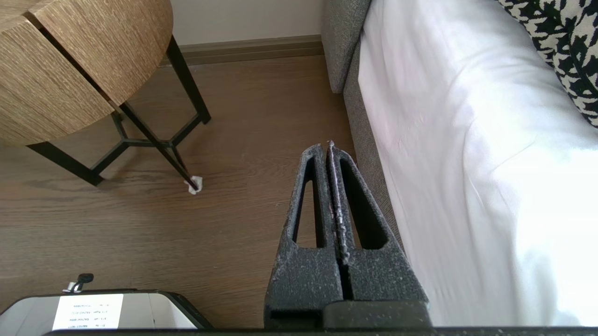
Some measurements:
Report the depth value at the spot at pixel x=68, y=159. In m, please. 0.712 m
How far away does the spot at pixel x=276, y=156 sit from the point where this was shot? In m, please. 0.871 m
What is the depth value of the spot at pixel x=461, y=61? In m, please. 0.324 m
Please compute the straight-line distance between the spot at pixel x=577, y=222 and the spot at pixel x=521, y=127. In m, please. 0.092 m
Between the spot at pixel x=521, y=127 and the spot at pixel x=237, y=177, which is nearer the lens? The spot at pixel x=521, y=127
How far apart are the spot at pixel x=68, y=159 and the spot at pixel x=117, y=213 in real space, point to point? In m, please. 0.182 m
